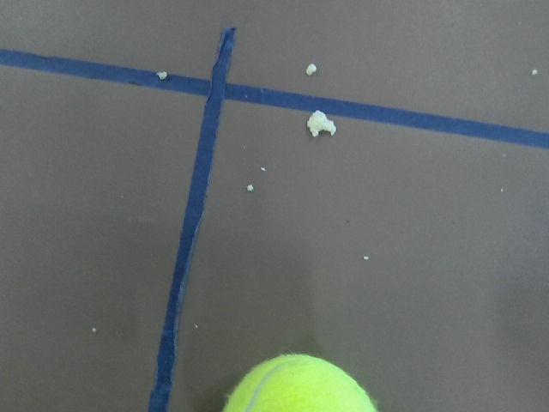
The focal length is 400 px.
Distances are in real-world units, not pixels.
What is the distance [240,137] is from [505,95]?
6.38 inches

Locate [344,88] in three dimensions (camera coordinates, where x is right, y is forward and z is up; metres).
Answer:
(0.041, 0.236, 0.071)

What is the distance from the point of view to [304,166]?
8.96 inches

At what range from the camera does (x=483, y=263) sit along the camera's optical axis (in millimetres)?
224

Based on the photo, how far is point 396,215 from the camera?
22.6 centimetres

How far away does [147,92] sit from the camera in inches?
9.09

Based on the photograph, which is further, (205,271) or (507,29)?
(507,29)

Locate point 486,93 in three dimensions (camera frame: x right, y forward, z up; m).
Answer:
(0.128, 0.240, 0.070)

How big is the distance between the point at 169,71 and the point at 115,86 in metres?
0.032

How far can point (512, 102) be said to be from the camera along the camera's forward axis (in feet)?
0.788

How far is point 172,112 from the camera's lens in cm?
23.0

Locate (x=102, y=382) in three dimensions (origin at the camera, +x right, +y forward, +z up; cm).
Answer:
(-8.9, 20.4, -8.9)

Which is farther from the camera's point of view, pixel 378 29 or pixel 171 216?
pixel 378 29

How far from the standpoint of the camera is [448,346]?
0.215 m

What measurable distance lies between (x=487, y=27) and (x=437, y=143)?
8.5 cm

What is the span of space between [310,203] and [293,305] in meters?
0.056

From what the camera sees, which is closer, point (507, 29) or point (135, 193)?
point (135, 193)

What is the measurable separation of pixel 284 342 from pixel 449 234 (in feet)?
0.360

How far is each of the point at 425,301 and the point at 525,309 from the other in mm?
56

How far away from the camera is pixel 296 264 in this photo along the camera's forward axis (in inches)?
8.60

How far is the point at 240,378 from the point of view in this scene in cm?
20.7
